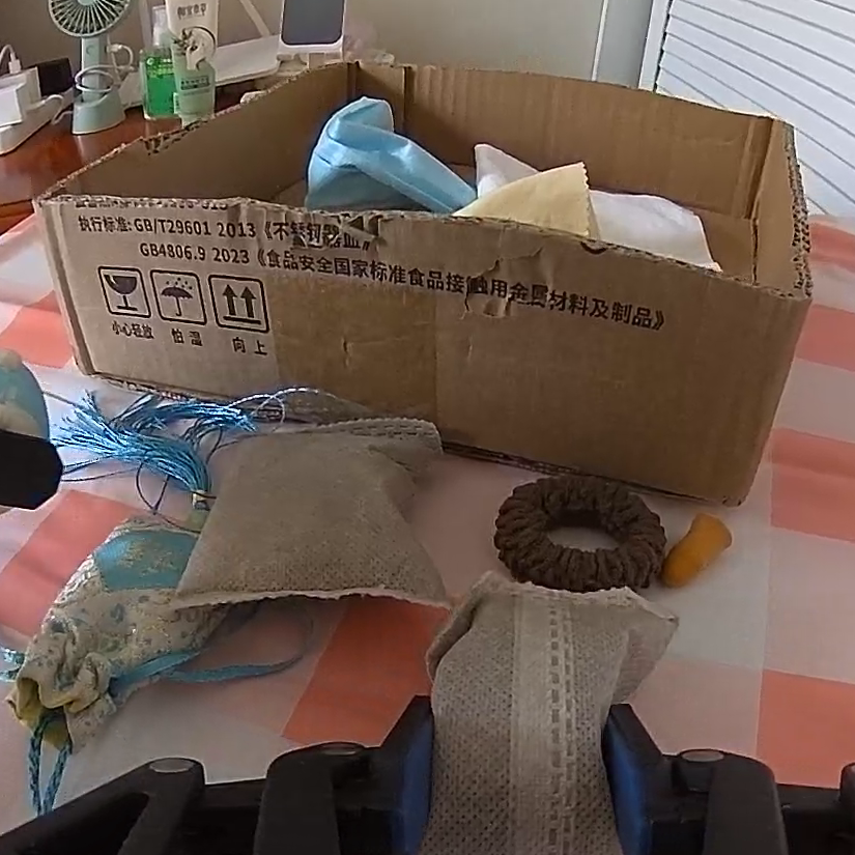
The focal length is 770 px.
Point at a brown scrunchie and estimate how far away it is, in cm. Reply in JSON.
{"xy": [569, 500], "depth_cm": 22.4}
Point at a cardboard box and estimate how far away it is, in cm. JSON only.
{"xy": [540, 345], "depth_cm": 20.9}
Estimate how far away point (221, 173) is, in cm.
31.1
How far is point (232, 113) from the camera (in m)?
0.30
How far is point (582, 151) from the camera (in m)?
0.39
